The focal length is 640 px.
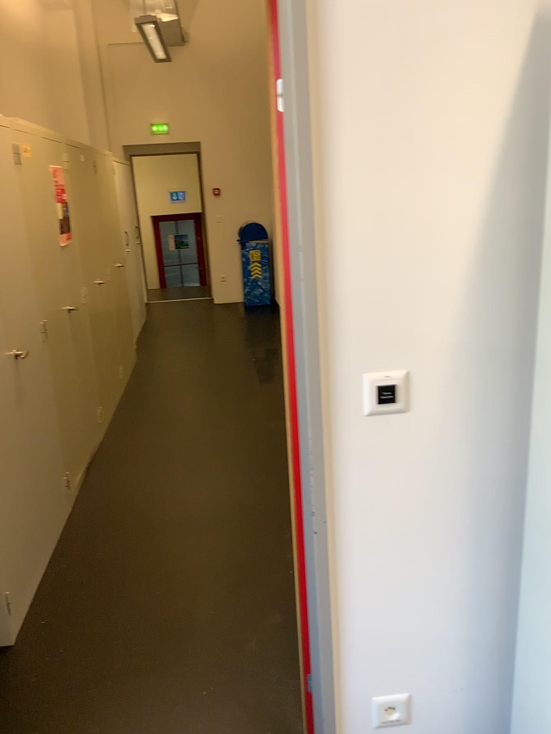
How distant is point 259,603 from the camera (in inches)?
97.6

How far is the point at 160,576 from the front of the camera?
2.68 metres

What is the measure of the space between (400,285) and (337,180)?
237mm

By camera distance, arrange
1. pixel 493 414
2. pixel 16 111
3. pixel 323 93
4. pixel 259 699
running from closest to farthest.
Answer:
1. pixel 323 93
2. pixel 493 414
3. pixel 259 699
4. pixel 16 111

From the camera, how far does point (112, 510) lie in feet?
10.7

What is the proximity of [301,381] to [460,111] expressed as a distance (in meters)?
0.64

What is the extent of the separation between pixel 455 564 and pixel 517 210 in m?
0.78

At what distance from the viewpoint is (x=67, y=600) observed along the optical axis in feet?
8.35

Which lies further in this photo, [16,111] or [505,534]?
[16,111]

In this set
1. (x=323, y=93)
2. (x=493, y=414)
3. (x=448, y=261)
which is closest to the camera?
(x=323, y=93)

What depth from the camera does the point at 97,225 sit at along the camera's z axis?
4.73m

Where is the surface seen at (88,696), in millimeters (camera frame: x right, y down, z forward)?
(-604, 1066, 2066)

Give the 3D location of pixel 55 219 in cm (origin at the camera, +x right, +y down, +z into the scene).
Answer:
(-117, -78, 338)

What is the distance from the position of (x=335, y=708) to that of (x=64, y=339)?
8.15 ft

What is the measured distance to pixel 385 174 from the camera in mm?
1190

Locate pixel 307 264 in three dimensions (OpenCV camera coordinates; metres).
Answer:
(0.06, -0.20, 1.22)

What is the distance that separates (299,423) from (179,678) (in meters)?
1.15

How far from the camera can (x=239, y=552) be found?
283 cm

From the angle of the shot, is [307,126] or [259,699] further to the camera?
[259,699]

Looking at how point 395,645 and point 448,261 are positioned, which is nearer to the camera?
point 448,261

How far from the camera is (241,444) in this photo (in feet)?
13.2

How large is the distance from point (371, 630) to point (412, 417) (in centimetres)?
52

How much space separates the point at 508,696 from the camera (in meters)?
1.54
